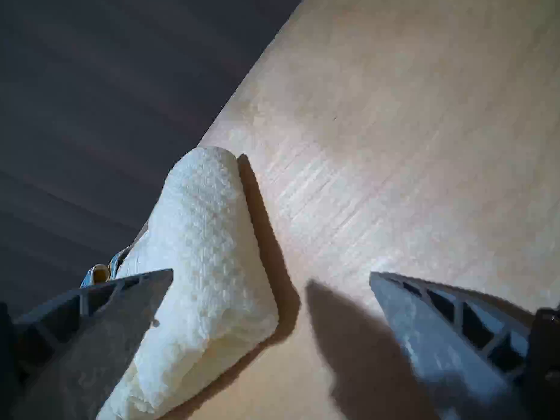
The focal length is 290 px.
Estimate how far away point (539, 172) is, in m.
0.09
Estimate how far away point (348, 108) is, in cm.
18.9
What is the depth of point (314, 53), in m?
0.26
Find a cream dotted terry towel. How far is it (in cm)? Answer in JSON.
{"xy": [216, 313], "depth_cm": 13.4}
